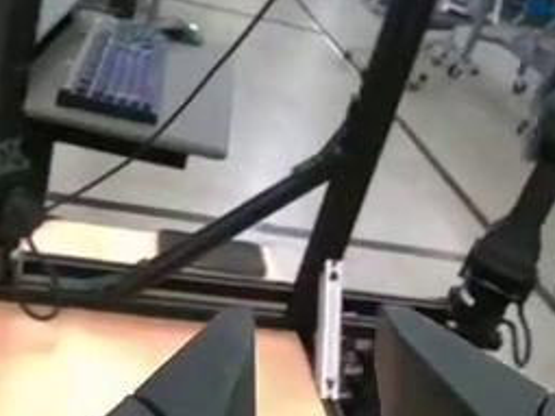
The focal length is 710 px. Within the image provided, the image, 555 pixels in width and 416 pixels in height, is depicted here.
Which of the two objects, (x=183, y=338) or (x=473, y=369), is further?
(x=183, y=338)

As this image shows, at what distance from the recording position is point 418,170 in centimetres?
379.6

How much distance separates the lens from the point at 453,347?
89mm

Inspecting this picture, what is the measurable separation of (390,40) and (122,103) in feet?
1.72

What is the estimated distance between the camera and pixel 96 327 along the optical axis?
751 mm

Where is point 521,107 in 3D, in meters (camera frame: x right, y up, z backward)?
(1.830, 0.756, -5.386)

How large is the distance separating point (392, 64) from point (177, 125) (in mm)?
491

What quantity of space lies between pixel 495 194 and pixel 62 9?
9.978ft

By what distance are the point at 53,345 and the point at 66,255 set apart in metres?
0.15

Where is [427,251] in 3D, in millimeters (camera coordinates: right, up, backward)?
(630, -183, -3010)

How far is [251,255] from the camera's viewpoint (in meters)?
0.94

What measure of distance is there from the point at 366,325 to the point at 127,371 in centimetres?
31.7

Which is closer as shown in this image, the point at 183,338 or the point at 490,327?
the point at 183,338

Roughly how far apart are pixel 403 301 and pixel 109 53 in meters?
0.70

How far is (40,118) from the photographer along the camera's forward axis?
101.5 centimetres

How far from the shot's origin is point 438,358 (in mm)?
85

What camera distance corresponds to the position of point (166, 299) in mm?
809

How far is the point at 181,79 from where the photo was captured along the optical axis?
4.266ft

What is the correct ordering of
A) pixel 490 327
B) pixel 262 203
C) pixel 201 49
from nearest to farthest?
1. pixel 262 203
2. pixel 490 327
3. pixel 201 49

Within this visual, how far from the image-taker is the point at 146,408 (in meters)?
0.07

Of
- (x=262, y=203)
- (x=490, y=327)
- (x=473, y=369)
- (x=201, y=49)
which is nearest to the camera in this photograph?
(x=473, y=369)

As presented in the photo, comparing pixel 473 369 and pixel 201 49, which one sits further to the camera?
pixel 201 49

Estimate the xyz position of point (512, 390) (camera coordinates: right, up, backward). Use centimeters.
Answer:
(2.5, -2.0, -7.7)
